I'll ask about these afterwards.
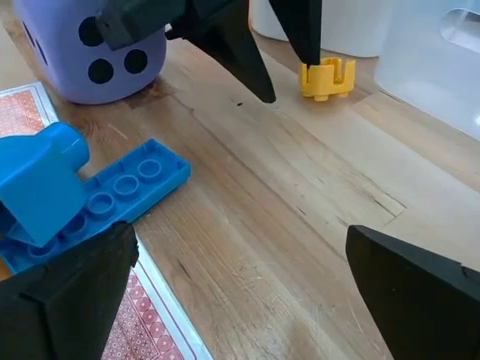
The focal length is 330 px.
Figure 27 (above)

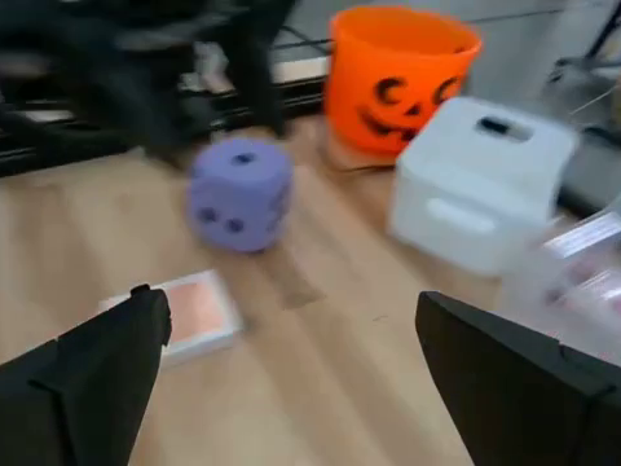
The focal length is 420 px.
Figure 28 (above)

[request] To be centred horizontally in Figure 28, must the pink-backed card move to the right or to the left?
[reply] Right
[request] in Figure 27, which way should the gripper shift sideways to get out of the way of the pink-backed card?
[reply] Right
